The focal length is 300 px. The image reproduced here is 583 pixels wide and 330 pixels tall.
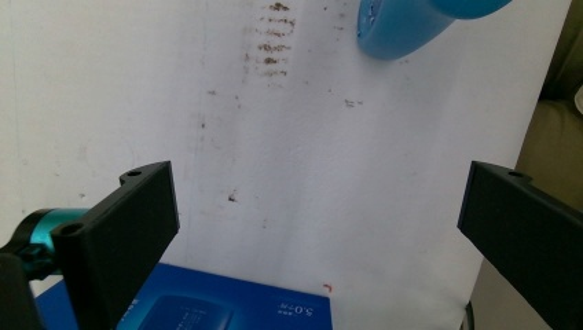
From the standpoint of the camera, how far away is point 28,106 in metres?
0.285

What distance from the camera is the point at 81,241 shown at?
0.191ft

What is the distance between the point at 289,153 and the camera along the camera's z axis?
0.282 meters

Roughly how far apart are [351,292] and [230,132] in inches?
8.03

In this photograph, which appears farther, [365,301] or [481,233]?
[365,301]

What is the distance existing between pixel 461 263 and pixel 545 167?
0.679 ft

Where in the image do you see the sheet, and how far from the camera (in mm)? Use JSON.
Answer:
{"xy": [275, 41], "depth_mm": 263}

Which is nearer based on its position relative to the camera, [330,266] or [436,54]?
[436,54]

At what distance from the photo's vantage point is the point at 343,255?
0.989 ft

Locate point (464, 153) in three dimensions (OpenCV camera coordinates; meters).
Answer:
(0.159, -0.011, 0.274)

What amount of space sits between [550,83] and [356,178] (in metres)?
0.356

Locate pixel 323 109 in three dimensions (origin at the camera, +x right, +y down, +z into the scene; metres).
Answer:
(0.029, -0.051, 0.272)

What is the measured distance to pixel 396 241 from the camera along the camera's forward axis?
0.970ft

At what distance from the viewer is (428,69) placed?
261 millimetres

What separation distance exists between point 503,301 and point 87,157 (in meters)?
0.466

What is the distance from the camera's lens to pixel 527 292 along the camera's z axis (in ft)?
0.242

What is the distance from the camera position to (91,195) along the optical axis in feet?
0.990

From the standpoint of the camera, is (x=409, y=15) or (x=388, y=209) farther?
(x=388, y=209)
